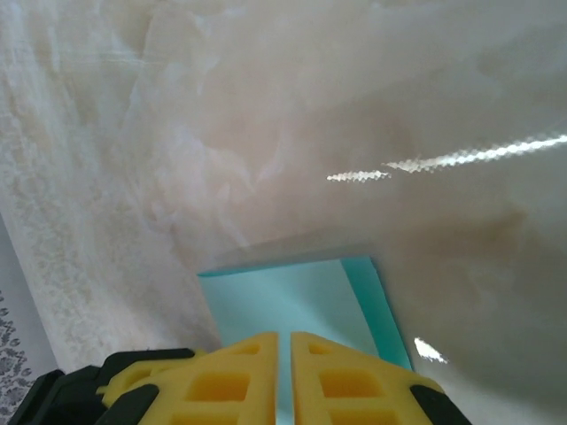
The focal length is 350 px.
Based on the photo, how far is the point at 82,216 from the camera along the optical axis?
0.855ft

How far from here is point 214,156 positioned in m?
0.128

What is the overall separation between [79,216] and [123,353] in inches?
5.85

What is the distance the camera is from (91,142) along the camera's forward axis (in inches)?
8.15

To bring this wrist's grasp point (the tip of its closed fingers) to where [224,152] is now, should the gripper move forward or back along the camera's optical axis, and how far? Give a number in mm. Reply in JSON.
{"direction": "forward", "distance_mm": 30}

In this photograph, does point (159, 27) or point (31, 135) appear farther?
point (31, 135)

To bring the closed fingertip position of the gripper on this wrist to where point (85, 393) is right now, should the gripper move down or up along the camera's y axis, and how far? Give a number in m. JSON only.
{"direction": "down", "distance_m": 0.038}

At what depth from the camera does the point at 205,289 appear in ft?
0.526

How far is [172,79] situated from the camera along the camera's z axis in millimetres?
133

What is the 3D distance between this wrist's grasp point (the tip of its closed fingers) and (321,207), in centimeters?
4.0

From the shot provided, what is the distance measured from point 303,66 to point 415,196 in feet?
0.146

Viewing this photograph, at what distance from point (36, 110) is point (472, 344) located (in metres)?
0.320

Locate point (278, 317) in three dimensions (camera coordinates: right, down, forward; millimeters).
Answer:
(-2, 37, 129)

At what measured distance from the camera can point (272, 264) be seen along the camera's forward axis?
0.402ft

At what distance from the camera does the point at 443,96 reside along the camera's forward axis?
71 mm

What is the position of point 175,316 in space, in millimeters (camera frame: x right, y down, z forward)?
(-60, 56, 193)

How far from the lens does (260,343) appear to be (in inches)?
3.18

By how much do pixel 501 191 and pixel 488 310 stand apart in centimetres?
2.7

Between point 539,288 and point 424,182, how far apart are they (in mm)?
31

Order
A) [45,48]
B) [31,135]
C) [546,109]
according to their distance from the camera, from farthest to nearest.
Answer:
[31,135] > [45,48] > [546,109]

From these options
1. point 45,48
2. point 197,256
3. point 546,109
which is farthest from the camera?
point 45,48

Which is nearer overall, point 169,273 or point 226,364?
point 226,364

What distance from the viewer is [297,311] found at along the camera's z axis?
120 mm

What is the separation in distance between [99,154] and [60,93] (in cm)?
5.7

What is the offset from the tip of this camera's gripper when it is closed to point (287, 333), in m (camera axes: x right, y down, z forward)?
(0.001, 0.008, 0.034)

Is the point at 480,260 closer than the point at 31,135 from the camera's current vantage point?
Yes

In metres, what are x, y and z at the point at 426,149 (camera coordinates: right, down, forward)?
(0.031, -0.015, 0.076)
